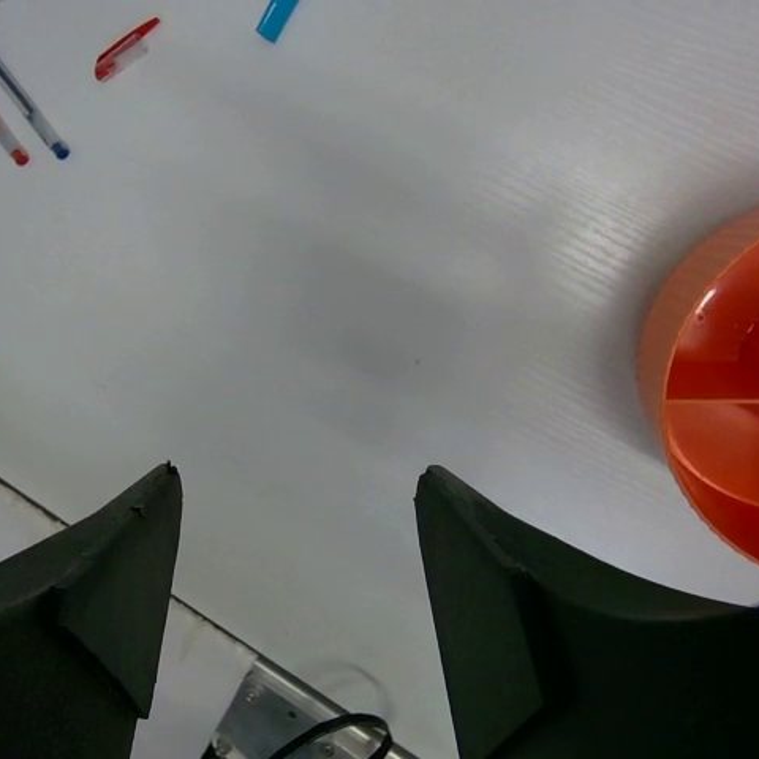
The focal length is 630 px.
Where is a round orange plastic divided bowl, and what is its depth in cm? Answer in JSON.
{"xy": [721, 348], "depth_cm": 28.5}
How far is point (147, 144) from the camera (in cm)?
37.3
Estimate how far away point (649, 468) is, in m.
0.324
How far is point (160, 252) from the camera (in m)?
0.387
